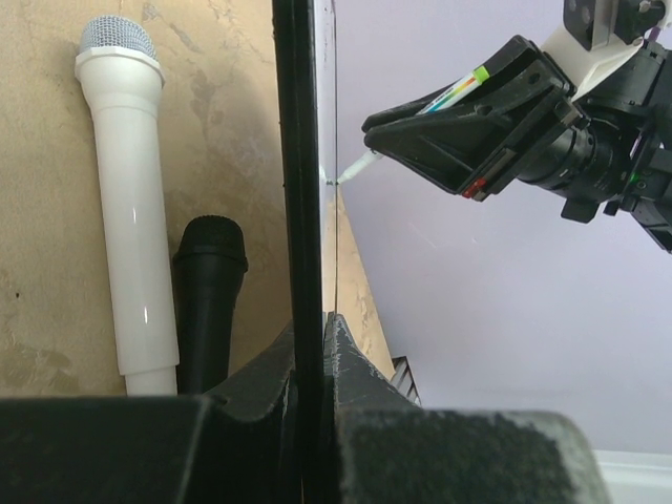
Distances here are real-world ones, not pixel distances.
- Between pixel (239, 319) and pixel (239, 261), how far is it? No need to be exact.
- About 8 cm
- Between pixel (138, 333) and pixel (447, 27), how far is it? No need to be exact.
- About 60 cm
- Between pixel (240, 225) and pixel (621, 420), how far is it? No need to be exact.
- About 62 cm
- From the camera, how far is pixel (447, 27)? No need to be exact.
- About 61 cm
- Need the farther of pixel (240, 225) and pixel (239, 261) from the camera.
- Pixel (240, 225)
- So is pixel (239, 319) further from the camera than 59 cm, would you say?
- No
